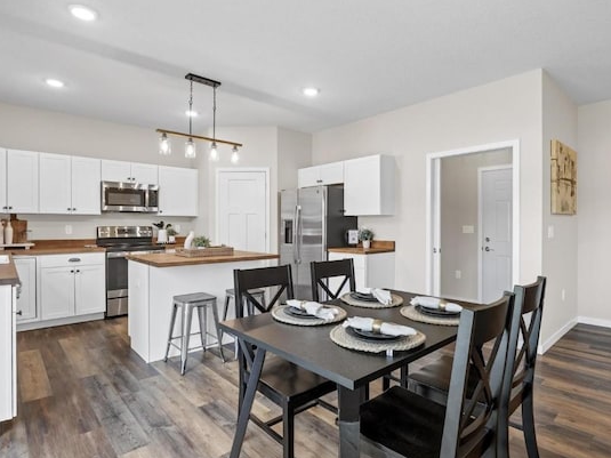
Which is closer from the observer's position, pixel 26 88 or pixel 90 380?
pixel 90 380

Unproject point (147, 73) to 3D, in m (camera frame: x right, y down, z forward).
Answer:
(-1.48, -1.46, 3.41)

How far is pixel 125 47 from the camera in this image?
2895 millimetres

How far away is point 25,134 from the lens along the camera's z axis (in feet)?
14.5

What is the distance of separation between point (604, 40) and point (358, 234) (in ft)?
10.0

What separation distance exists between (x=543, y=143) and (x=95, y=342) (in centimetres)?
472

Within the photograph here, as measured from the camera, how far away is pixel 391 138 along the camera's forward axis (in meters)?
4.62

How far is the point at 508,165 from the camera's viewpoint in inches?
200

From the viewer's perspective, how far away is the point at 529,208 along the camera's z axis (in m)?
3.40

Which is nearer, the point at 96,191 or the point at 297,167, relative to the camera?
the point at 96,191

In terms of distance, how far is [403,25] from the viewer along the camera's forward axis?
2.59 m

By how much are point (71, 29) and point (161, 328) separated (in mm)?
2439

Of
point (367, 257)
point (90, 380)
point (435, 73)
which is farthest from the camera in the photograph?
point (367, 257)

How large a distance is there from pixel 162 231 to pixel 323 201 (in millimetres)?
2391

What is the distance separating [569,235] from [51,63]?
217 inches

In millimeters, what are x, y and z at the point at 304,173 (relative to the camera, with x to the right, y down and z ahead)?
(-20, -831, 5385)

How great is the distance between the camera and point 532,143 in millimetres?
3379

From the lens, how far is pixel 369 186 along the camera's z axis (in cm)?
449

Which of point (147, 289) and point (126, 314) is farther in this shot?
point (126, 314)

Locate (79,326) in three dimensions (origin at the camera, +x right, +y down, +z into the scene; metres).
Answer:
(-2.63, 1.13, 4.20)

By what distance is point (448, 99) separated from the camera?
13.2 feet

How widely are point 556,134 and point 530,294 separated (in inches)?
121

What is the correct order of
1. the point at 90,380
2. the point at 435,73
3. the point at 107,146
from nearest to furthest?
the point at 90,380 < the point at 435,73 < the point at 107,146
